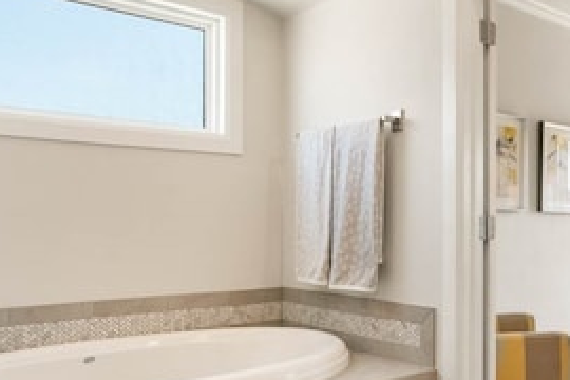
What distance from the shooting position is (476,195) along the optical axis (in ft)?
7.95

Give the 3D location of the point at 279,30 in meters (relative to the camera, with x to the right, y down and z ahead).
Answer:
(0.00, -0.84, 3.49)

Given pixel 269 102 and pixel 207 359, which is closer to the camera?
pixel 207 359

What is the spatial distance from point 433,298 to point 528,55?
2703mm

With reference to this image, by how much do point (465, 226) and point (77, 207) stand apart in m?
1.66

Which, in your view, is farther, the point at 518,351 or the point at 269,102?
the point at 269,102

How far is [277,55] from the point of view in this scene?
3.48m

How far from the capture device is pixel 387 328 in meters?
2.70

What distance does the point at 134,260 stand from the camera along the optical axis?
3.02 metres

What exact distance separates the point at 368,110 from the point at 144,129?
1.03 metres

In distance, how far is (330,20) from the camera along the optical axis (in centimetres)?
313

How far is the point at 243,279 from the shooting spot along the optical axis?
3.30 metres

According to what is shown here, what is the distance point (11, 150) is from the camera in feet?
9.20

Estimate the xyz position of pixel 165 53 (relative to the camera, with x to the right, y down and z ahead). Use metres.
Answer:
(-0.55, -0.66, 3.29)

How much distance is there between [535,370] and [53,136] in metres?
2.40

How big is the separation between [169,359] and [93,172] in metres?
0.89

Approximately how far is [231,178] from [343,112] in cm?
68

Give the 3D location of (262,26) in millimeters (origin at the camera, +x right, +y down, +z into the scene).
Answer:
(-90, -848, 3452)

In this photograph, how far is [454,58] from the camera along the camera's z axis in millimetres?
2431

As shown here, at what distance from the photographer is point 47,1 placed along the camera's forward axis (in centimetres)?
305
